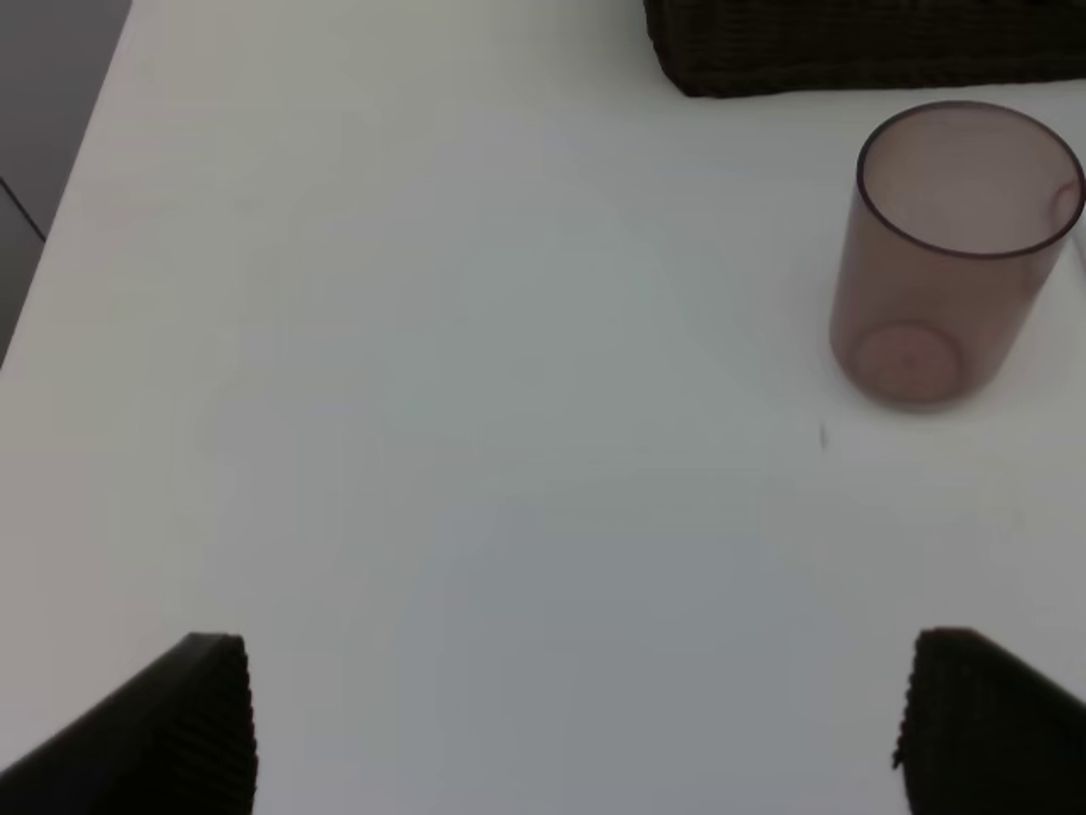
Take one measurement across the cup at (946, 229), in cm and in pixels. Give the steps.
Physical span ≈ 10.9 cm
Edge pixels: (863, 392), (1008, 109)
Apparent span = √((1008 − 863)² + (392 − 109)²) = 318 px
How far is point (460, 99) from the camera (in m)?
0.504
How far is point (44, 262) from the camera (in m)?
0.467
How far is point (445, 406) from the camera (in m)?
0.409
